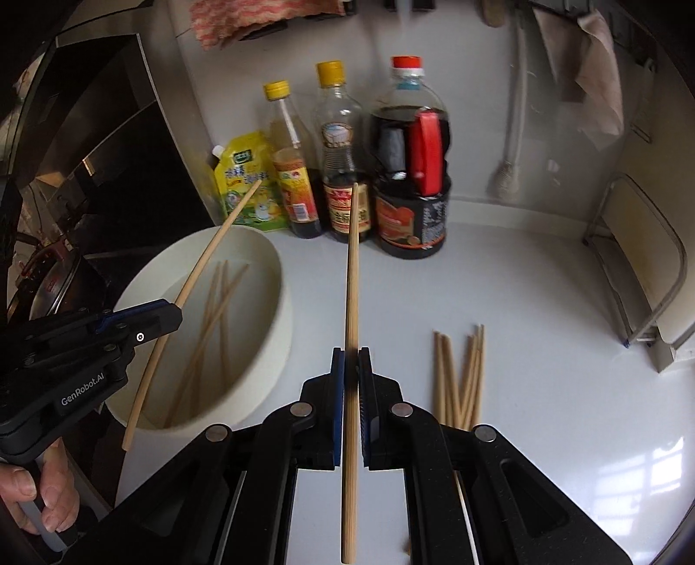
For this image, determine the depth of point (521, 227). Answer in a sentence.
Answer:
Judging by eye, point (521, 227) is 369 mm from the camera.
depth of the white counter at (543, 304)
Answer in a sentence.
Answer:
The camera is separated from the white counter at (543, 304) by 283 mm.
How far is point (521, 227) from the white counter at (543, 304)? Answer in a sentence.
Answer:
distance from point (521, 227) to the white counter at (543, 304) is roughly 156 mm
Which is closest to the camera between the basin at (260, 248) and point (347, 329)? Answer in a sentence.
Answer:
Of the basin at (260, 248) and point (347, 329), nearest the camera position is point (347, 329).
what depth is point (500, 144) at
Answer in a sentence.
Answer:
From the viewpoint of this photo, point (500, 144) is 288 mm away.
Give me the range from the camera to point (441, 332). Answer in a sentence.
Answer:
From the viewpoint of this photo, point (441, 332) is 285 mm away.
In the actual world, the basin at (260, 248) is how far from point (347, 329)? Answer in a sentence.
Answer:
The basin at (260, 248) and point (347, 329) are 235 mm apart.
